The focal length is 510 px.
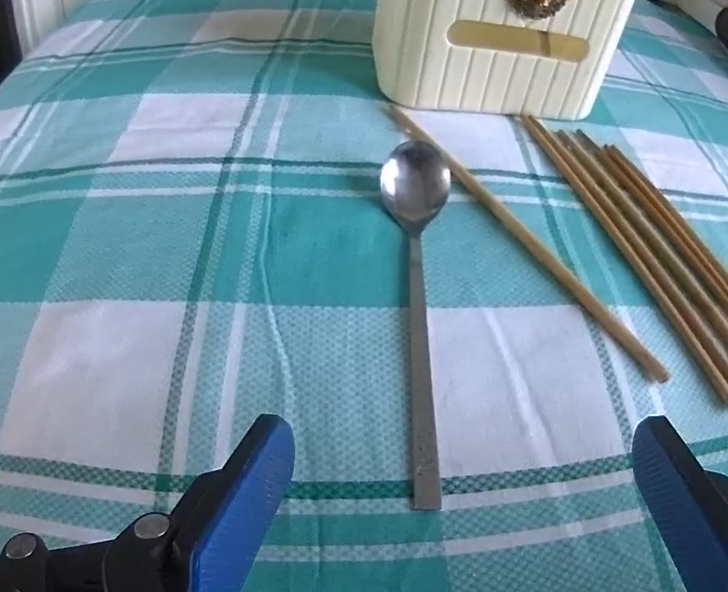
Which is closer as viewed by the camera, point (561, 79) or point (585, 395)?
point (585, 395)

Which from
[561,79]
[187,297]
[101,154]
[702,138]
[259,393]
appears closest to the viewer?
[259,393]

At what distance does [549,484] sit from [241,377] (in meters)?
0.122

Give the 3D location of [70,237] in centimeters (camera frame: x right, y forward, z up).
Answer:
(-15.4, 22.9, 2.8)

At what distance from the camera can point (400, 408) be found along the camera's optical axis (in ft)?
0.610

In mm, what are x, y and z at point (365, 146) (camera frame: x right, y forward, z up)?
(-1, 286, 86)

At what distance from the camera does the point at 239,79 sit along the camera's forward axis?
1.078 ft

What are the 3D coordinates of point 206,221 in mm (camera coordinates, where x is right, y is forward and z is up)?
(-79, 241, 36)

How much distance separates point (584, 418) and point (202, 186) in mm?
217

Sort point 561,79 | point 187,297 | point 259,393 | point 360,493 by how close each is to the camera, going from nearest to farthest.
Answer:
point 360,493, point 259,393, point 187,297, point 561,79

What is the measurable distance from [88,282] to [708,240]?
1.141ft

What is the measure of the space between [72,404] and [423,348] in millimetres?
146

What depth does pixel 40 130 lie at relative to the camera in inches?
11.31

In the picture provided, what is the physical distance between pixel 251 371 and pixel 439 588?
4.11 inches

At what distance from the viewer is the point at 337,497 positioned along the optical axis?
0.163 m

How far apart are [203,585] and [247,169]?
0.758 feet

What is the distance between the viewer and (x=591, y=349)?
20.4 centimetres

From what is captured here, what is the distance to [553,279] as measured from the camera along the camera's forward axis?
230 millimetres

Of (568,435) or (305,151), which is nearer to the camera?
(568,435)

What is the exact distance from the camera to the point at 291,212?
24.8 cm

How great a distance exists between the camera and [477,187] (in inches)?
10.32

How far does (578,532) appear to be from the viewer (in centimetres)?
15.4

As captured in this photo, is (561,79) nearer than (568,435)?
No
